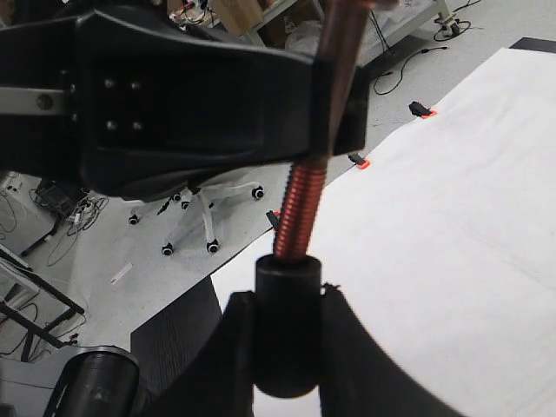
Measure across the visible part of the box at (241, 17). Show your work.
Physical size ≈ 21.8 cm
Edge pixels: (219, 17), (261, 17)
Size in pixels = 261 − 219 = 42 px
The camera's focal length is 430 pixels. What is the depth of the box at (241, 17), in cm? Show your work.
Distance = focal length × physical size / size in pixels = 430 × 21.8 / 42 = 223.2 cm
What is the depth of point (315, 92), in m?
0.09
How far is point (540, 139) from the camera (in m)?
0.52
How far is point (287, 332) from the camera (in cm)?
10.4
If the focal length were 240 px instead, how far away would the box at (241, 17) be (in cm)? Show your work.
Distance = focal length × physical size / size in pixels = 240 × 21.8 / 42 = 124.6 cm
